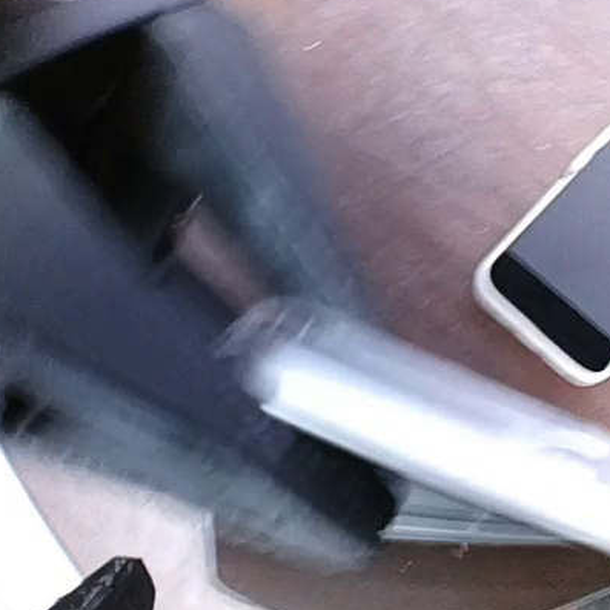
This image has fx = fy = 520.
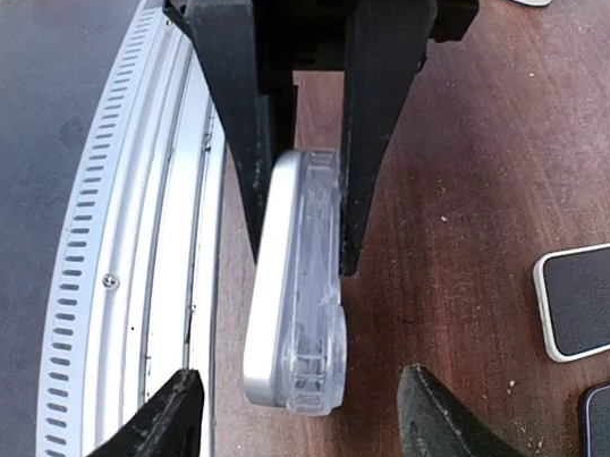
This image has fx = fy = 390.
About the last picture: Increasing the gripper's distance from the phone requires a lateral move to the left.
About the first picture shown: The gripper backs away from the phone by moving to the left.
